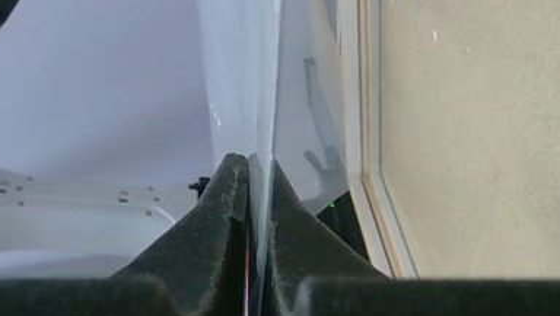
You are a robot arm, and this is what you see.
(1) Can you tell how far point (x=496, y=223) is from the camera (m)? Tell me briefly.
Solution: Looking through the camera, point (x=496, y=223) is about 0.232 m away.
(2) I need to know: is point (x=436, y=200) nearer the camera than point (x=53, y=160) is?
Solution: Yes
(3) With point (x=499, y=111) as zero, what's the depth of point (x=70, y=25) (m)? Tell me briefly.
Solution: Relative to point (x=499, y=111), point (x=70, y=25) is further back by 0.558 m.
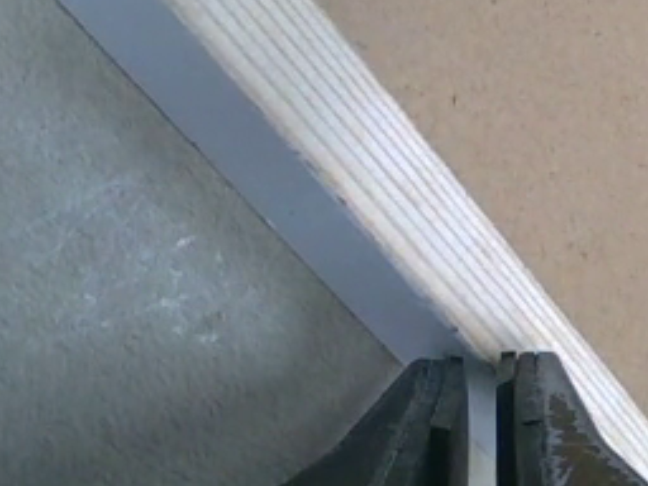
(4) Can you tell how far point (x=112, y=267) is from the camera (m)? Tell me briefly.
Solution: Looking through the camera, point (x=112, y=267) is about 0.135 m away.
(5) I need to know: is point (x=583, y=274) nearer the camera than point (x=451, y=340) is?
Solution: No
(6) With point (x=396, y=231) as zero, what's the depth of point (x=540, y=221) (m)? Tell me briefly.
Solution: Relative to point (x=396, y=231), point (x=540, y=221) is further back by 0.031 m.
